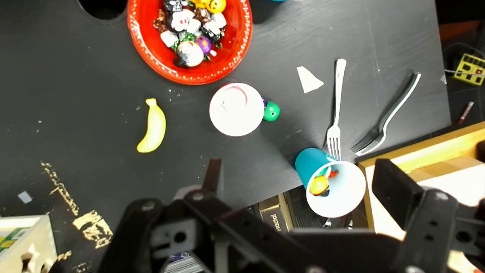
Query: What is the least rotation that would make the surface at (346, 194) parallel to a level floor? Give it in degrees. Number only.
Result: 79
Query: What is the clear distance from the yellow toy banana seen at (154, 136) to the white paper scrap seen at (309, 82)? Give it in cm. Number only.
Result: 24.4
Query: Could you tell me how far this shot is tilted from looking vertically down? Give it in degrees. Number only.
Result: 18
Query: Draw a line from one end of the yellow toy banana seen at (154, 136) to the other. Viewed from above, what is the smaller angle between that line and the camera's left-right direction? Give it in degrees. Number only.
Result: 74
